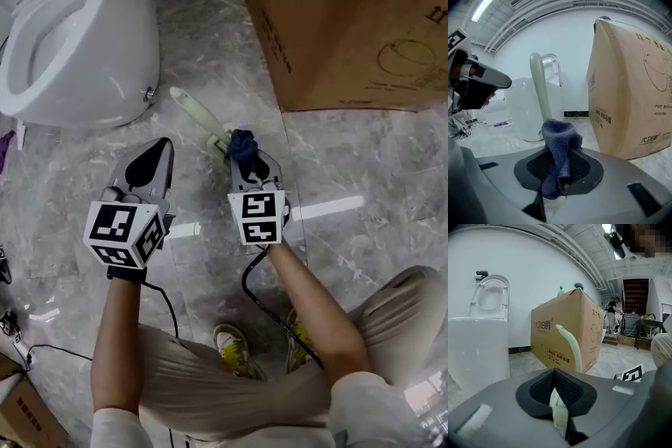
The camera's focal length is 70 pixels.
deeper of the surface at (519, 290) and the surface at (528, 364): surface at (519, 290)
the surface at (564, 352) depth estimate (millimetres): 441
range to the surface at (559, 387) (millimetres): 85
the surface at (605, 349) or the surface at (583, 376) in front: surface at (583, 376)
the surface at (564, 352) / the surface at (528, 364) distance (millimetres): 455
